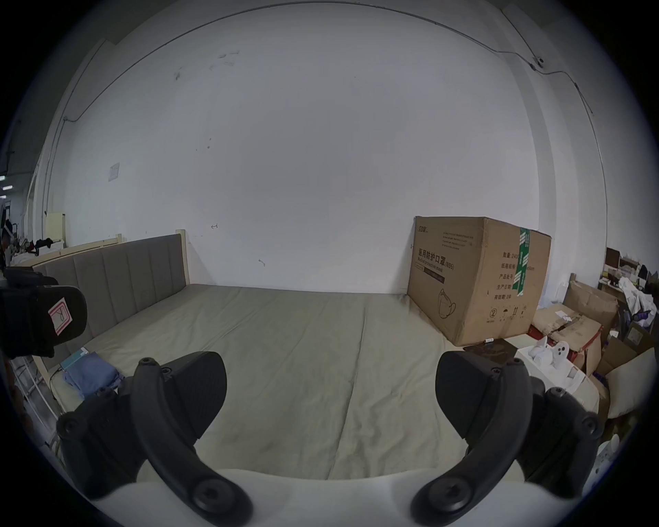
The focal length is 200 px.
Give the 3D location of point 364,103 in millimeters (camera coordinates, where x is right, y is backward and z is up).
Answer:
(218, -924, 994)

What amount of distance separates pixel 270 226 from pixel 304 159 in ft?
1.439

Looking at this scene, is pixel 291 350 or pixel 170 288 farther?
pixel 170 288

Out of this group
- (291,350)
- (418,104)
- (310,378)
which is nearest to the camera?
(310,378)

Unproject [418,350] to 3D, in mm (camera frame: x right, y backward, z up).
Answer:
(314, -600, -306)

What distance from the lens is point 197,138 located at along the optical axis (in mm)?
949

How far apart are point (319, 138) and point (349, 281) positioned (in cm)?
87.7

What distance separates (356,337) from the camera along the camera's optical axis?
69.1 centimetres

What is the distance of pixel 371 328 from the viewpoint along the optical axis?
759mm

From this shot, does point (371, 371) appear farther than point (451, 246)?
No

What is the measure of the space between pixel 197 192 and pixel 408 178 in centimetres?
134.1

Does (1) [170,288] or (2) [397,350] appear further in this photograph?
(1) [170,288]

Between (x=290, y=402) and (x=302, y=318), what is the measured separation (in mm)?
442

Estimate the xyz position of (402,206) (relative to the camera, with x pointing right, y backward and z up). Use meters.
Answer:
(0.436, -1.074, 0.344)

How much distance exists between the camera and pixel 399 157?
1006 millimetres

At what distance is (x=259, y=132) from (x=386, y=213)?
920 millimetres

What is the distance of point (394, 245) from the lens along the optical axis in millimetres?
1126

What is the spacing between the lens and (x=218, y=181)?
1027mm

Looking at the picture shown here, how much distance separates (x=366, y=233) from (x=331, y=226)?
20.7 cm

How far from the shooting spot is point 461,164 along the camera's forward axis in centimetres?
99.5

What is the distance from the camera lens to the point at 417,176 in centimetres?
103.0

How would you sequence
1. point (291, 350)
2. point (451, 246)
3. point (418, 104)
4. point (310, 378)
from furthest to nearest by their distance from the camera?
point (418, 104)
point (451, 246)
point (291, 350)
point (310, 378)

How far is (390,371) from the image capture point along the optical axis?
1.656ft
